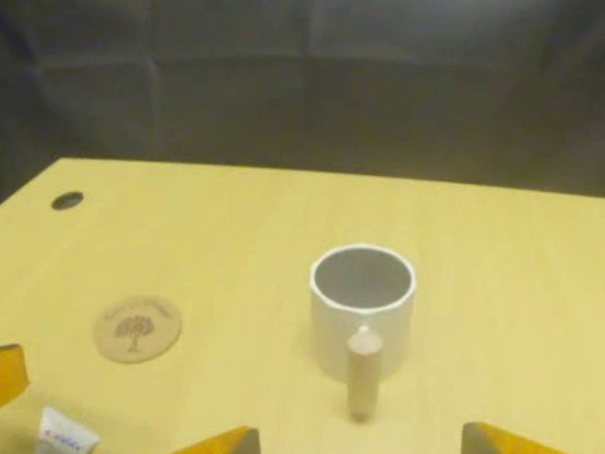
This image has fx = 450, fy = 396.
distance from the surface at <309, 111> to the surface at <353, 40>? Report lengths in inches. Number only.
5.8
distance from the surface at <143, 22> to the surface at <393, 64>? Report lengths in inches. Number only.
17.6
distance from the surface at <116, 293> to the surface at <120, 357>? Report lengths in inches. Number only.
4.0
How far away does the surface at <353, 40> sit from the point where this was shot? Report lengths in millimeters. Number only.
597
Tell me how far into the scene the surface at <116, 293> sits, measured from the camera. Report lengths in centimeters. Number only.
43.7
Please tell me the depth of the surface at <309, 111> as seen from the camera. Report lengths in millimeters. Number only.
677
